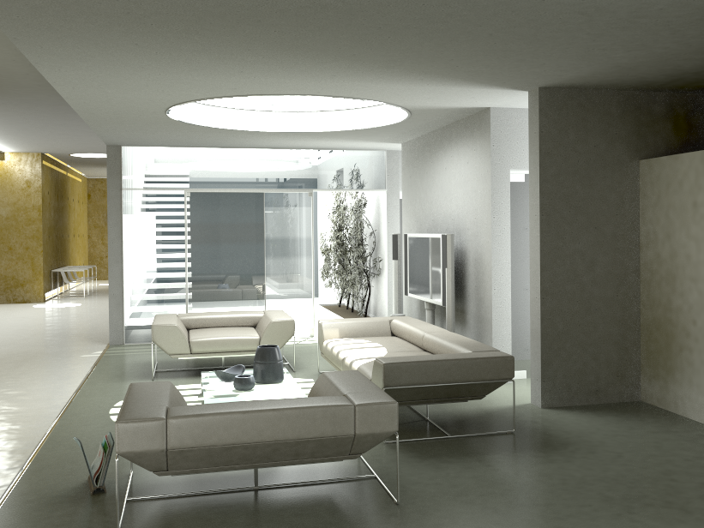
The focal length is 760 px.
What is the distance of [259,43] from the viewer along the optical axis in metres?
4.78

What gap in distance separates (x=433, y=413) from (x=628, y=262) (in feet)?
7.01

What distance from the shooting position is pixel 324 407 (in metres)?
4.10

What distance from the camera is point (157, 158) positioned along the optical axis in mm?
10500

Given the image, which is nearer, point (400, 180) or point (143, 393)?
point (143, 393)

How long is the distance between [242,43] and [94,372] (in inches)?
195

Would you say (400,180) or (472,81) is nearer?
(472,81)

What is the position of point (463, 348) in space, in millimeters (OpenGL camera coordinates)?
(878, -664, -5981)

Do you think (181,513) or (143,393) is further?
(143,393)

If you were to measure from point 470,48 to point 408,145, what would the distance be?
513 centimetres

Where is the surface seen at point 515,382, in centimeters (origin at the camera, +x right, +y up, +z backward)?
(161, -117, -746)

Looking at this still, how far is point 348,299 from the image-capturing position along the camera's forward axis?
12728mm

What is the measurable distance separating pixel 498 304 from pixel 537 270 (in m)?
1.07

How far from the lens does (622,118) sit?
21.2 ft

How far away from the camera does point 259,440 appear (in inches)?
159

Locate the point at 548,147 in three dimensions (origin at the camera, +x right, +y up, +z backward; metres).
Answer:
(1.65, 0.98, -6.31)

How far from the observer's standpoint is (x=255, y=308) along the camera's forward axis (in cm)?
1083

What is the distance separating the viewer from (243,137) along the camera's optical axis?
9.59m

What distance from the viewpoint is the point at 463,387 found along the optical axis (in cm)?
561

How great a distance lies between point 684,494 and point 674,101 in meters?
3.68

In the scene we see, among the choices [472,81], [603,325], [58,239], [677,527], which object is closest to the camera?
[677,527]

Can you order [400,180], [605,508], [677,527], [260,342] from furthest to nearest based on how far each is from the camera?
[400,180] > [260,342] > [605,508] > [677,527]

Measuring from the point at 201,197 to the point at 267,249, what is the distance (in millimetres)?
1156
